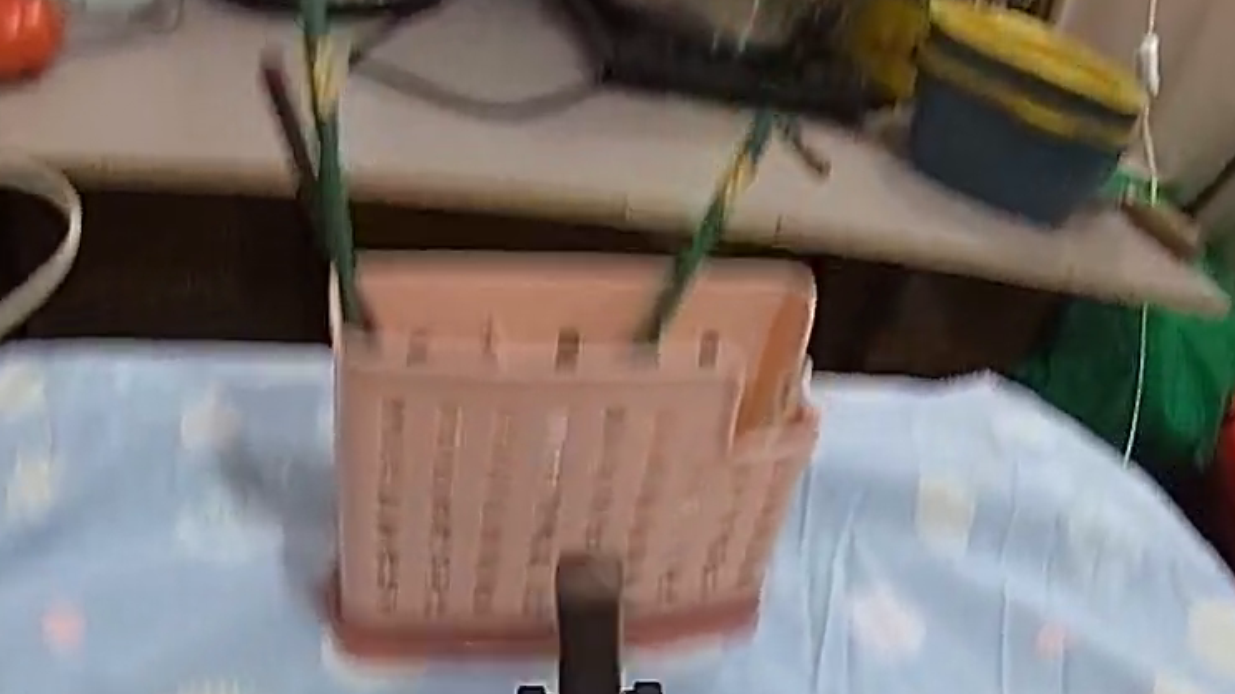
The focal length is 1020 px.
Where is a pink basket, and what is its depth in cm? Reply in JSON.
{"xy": [507, 430], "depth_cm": 34.7}
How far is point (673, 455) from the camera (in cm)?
37.0
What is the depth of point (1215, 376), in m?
1.00
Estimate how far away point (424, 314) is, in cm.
37.9
